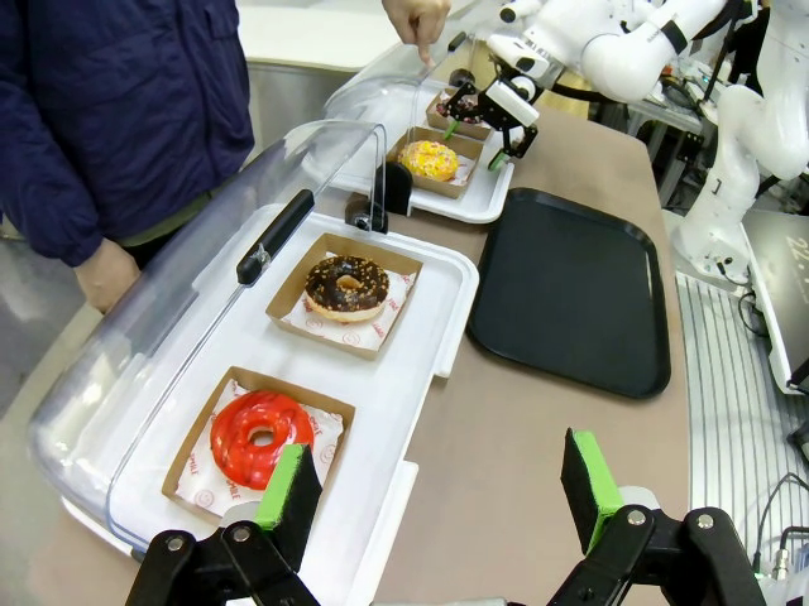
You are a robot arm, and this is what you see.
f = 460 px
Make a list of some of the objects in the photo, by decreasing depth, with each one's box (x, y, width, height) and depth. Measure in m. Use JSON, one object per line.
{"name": "brown cardboard box", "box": [426, 88, 67, 52], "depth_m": 0.796}
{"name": "brown cardboard box", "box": [387, 126, 97, 72], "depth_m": 0.750}
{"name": "white printed paper", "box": [446, 154, 29, 32], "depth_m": 0.736}
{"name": "yellow donut", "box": [398, 141, 61, 41], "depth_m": 0.683}
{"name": "white tray", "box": [331, 82, 183, 141], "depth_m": 0.673}
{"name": "black tray", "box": [468, 188, 202, 211], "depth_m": 0.579}
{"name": "chocolate donut", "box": [305, 256, 84, 66], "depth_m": 0.499}
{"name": "brown cardboard box", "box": [265, 234, 157, 126], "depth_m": 0.494}
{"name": "white printed paper", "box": [281, 270, 135, 81], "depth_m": 0.486}
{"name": "white tray", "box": [107, 206, 371, 400], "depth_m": 0.471}
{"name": "white printed paper", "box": [176, 379, 168, 137], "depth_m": 0.358}
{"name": "red donut", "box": [211, 391, 102, 99], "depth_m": 0.351}
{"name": "clear plastic lid", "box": [29, 121, 357, 402], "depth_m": 0.231}

